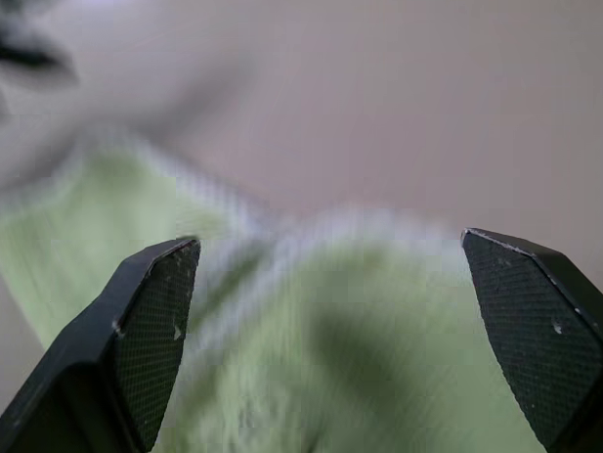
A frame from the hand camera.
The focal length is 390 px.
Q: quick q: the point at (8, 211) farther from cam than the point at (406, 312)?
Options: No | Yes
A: Yes
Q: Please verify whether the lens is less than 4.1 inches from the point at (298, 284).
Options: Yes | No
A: No
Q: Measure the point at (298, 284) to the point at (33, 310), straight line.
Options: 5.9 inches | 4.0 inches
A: 5.9 inches
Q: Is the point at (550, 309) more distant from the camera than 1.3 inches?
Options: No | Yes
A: Yes
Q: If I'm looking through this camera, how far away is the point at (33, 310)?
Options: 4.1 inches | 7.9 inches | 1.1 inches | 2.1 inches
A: 7.9 inches
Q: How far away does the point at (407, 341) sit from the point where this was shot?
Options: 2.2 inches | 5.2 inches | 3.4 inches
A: 5.2 inches
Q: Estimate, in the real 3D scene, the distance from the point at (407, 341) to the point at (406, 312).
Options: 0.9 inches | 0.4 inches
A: 0.4 inches
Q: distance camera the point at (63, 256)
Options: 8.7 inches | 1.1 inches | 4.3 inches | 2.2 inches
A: 8.7 inches
